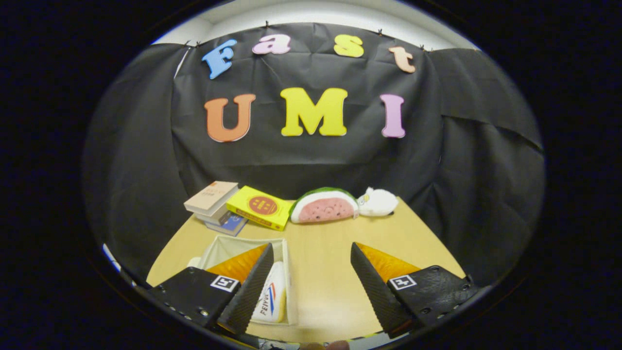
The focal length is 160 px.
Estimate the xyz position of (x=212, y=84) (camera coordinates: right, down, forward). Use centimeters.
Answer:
(-66.0, -69.1, 65.3)

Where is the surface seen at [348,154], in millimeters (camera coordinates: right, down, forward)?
(183, -148, 858)

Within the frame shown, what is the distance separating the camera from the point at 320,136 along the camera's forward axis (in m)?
0.82

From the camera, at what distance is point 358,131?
811mm

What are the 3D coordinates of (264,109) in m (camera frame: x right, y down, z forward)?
(-0.280, -0.430, 0.753)

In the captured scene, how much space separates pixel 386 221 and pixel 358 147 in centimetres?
47.7

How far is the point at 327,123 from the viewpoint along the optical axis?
797 mm

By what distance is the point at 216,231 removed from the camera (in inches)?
20.77

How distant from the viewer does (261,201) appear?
2.121 ft

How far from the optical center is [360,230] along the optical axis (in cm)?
57.4

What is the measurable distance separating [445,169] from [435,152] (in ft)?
0.51

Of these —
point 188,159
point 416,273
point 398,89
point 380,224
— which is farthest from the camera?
point 188,159

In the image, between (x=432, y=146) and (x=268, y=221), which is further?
(x=432, y=146)

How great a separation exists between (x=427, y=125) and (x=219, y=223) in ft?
4.25

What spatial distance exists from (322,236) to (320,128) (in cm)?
61.0

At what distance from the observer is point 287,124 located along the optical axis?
0.79 meters

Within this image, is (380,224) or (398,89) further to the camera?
(398,89)

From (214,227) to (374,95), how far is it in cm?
111.9

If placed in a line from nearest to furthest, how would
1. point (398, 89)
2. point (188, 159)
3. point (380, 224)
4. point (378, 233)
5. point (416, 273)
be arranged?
point (416, 273)
point (378, 233)
point (380, 224)
point (398, 89)
point (188, 159)

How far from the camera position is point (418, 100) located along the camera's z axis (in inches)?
28.33

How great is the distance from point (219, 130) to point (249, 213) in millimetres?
614

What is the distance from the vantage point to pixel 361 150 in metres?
0.85

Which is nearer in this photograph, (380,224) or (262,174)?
(380,224)
